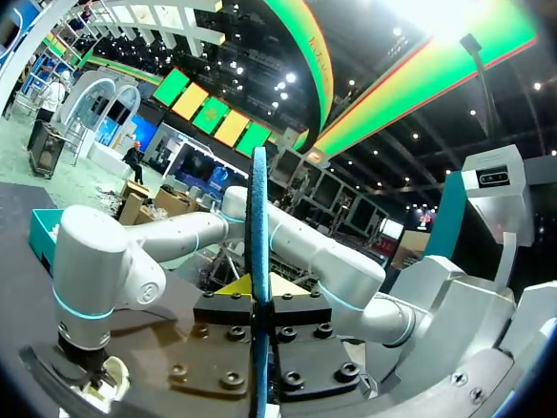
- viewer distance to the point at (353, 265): 34.9 centimetres
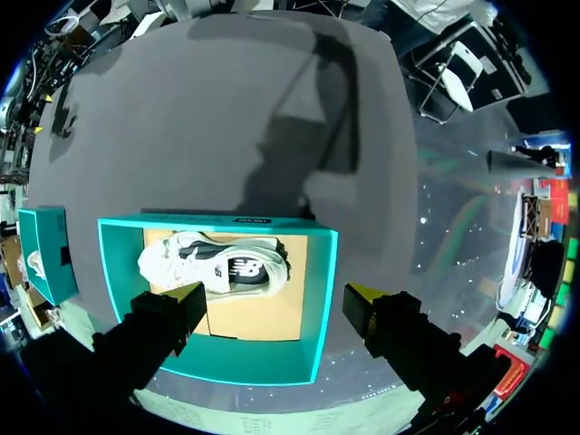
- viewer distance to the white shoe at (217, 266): 26.7 centimetres
